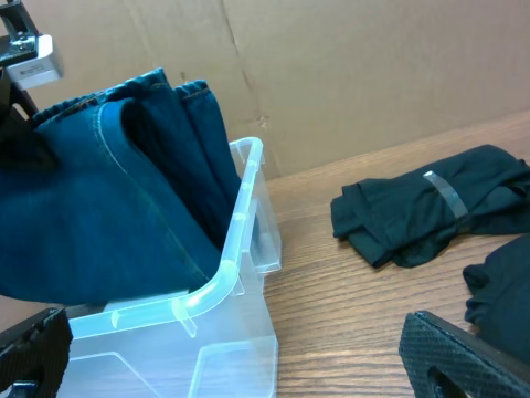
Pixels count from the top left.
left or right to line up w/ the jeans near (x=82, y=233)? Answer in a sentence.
To bring the tool in line with the jeans near (x=82, y=233), nudge it left.
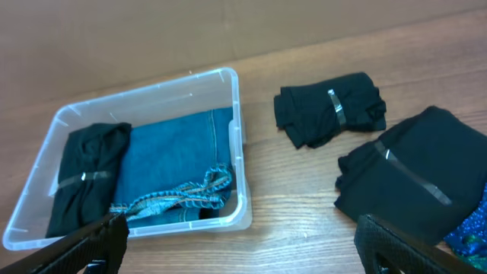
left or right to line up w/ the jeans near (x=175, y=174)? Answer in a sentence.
To bring the tool in line with the jeans near (x=175, y=174), nudge it left.
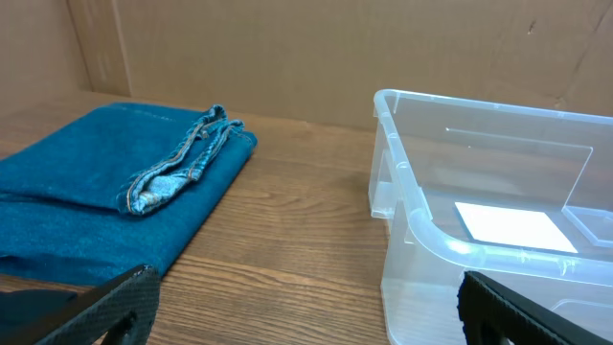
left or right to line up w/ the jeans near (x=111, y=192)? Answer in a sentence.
To bring the tool in line with the jeans near (x=111, y=192), nudge it left.
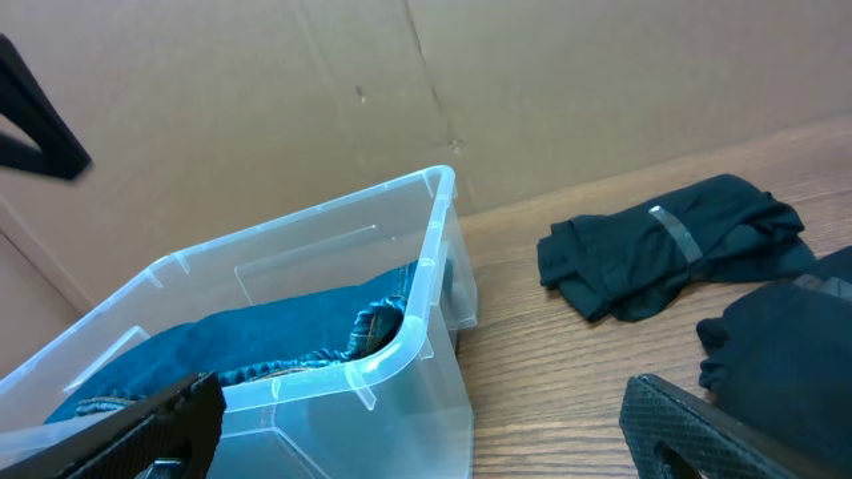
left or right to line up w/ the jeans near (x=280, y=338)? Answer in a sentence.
To bring the tool in line with the jeans near (x=280, y=338), nudge it left.
